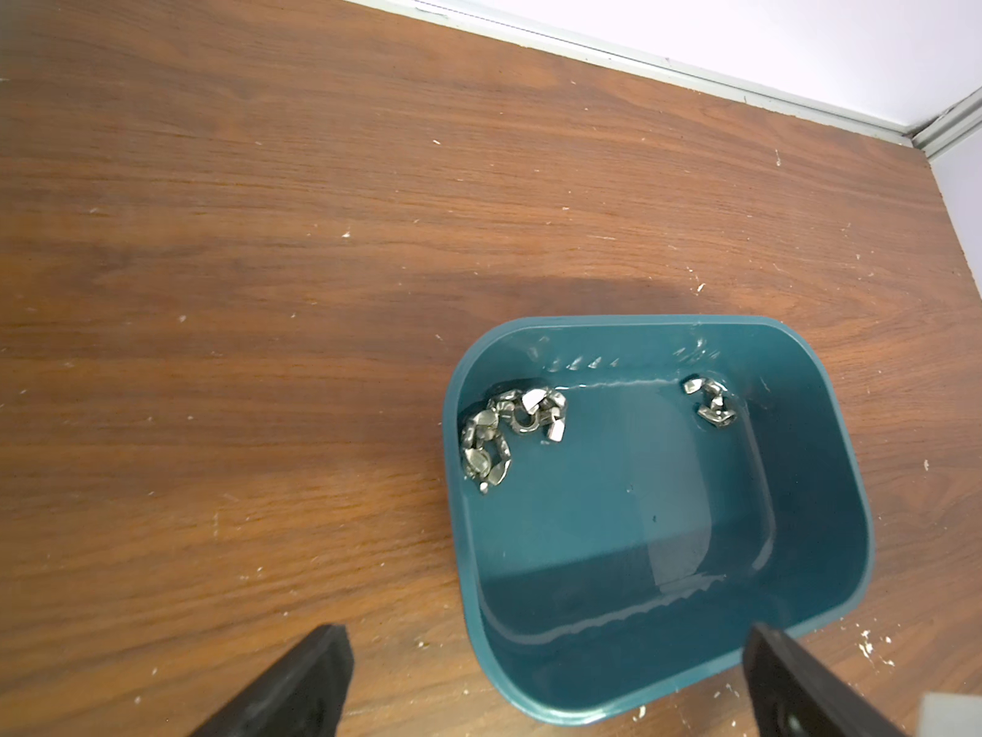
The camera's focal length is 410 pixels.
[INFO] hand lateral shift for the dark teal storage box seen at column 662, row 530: right by 77 millimetres
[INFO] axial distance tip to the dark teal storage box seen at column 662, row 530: 141 millimetres
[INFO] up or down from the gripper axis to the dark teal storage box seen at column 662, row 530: down
